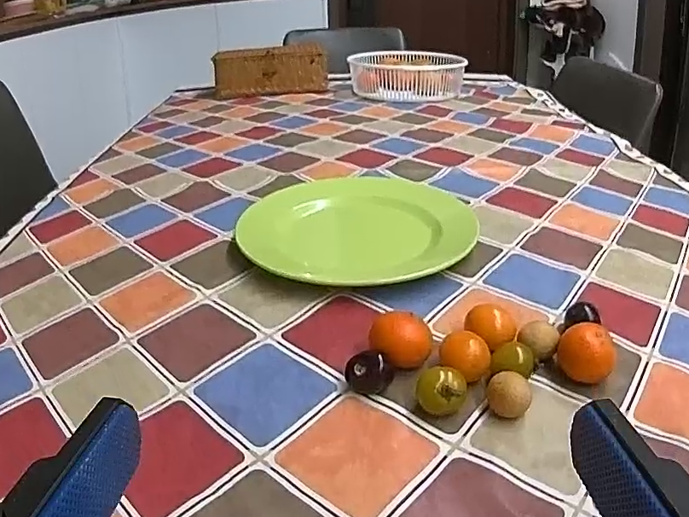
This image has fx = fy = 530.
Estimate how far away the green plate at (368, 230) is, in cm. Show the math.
Physical size ≈ 21.9 cm
Edges: (235, 231), (477, 231)
Apparent size = 477 - 235 = 242 px
Distance = focal length × physical size / apparent size = 530 × 21.9 / 242 = 48.0 cm
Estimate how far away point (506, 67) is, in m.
2.501
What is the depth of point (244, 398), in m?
0.308
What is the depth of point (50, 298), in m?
0.409
